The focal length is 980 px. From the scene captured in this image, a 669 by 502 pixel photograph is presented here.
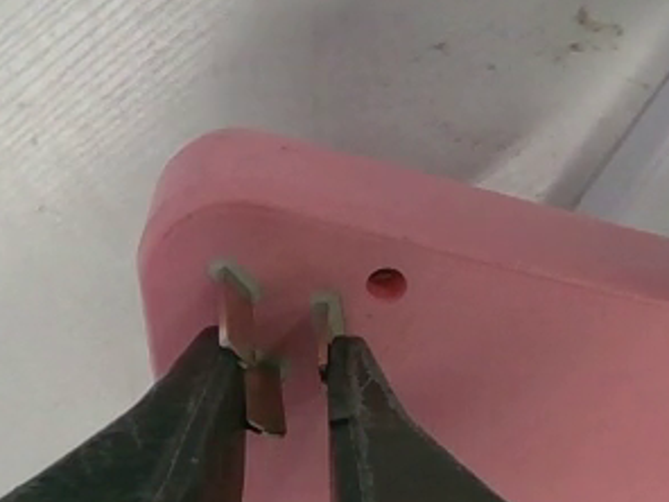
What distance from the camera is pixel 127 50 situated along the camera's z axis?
282mm

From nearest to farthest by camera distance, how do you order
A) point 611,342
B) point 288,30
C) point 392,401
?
point 392,401, point 611,342, point 288,30

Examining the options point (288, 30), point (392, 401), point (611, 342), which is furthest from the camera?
point (288, 30)

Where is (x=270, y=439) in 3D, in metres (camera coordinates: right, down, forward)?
(-0.010, 0.031, 0.159)

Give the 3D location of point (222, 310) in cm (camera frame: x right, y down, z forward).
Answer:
(-1.6, 0.8, 13.9)

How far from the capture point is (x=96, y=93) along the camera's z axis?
0.285m

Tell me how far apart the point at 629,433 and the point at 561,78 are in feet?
0.502

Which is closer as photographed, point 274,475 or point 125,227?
point 274,475

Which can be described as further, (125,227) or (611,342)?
(125,227)

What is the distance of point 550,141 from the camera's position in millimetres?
298

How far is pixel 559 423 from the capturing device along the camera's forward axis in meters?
0.163

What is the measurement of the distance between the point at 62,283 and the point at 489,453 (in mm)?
175

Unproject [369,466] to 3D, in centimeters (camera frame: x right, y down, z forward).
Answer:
(0.3, 2.0, 9.2)

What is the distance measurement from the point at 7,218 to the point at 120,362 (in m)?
0.057

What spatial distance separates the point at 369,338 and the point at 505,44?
0.533ft

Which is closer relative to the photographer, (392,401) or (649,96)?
(392,401)

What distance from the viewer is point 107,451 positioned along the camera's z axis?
0.095 metres

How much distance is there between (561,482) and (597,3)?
16.7 centimetres

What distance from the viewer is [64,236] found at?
29.6cm

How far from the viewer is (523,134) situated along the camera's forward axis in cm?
29.7

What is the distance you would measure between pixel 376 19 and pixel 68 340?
0.136 m

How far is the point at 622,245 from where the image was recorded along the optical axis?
0.533ft

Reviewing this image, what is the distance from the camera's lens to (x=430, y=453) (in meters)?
0.095
